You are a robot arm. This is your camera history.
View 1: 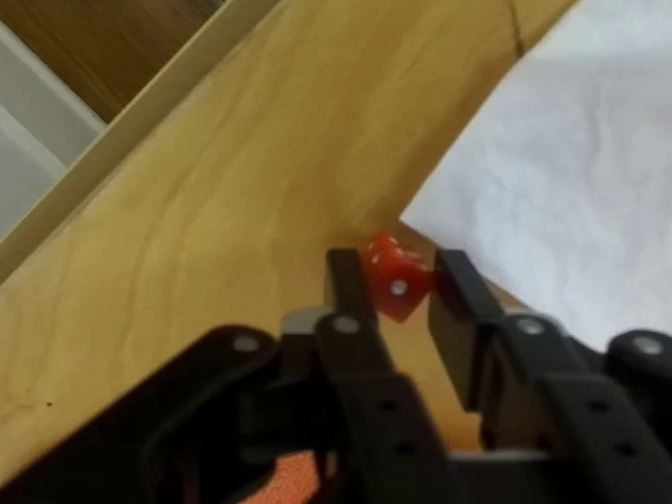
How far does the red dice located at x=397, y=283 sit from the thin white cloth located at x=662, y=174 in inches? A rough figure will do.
around 3 inches

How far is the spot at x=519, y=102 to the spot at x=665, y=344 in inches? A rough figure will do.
around 3 inches

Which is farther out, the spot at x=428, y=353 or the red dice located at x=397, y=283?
the spot at x=428, y=353

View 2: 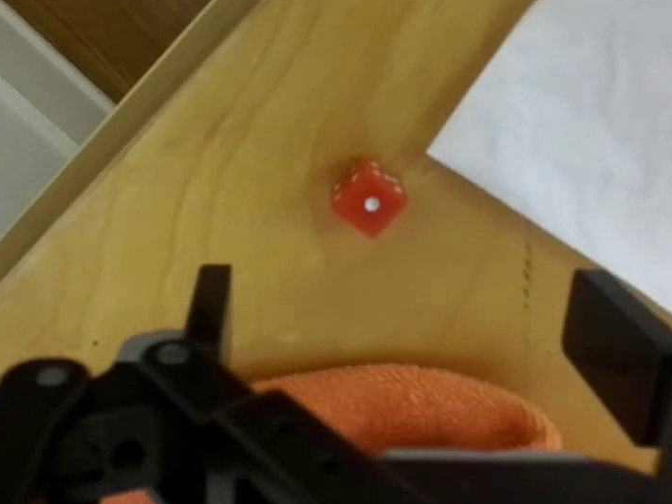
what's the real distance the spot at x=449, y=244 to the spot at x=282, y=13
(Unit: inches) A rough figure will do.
around 3 inches

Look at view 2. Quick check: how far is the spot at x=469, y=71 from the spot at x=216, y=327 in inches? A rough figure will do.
around 4 inches

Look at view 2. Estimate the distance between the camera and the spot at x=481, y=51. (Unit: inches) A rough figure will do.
around 7 inches

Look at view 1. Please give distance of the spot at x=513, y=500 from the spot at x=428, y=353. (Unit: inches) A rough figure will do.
around 4 inches

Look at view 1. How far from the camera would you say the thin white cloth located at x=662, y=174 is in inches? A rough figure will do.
around 7 inches

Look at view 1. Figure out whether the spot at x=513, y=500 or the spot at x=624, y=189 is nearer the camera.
the spot at x=513, y=500

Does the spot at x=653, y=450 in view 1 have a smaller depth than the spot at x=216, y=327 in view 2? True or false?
true

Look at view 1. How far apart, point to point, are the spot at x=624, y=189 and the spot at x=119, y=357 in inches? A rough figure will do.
around 6 inches

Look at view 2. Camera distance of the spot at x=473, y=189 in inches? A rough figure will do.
around 8 inches

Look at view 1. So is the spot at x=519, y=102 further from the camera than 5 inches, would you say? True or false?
true

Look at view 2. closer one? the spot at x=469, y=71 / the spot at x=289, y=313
the spot at x=469, y=71

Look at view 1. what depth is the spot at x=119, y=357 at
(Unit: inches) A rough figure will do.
around 8 inches

